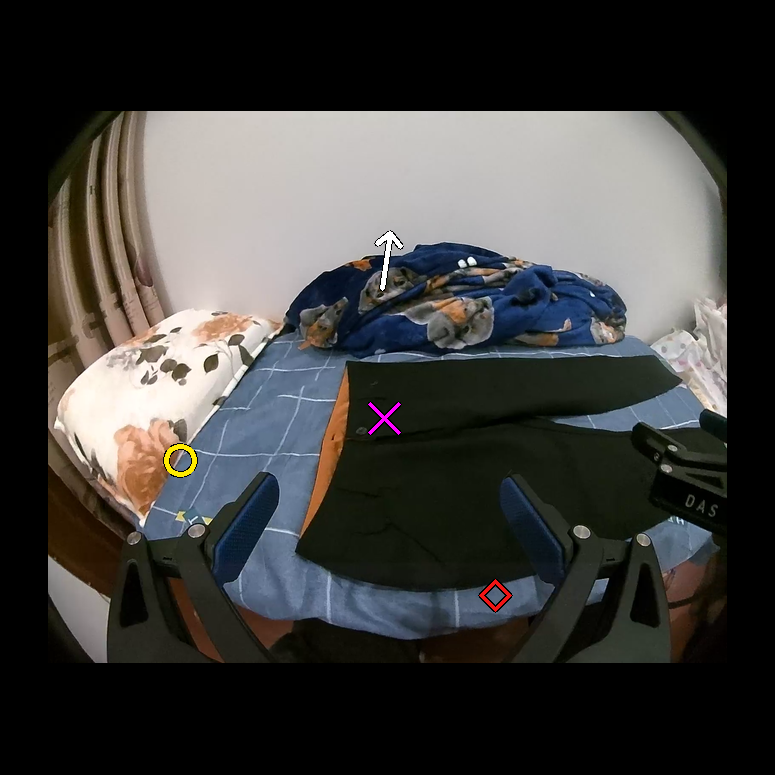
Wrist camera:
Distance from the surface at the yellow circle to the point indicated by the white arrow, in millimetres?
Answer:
Approx. 688mm.
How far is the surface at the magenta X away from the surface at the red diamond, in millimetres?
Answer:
Approx. 277mm.
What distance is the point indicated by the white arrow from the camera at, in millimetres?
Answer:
Approx. 566mm.
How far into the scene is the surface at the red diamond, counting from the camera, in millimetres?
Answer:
Approx. 183mm.
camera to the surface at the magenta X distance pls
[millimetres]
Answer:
Approx. 380mm.
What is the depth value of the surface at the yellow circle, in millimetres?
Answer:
Approx. 357mm.
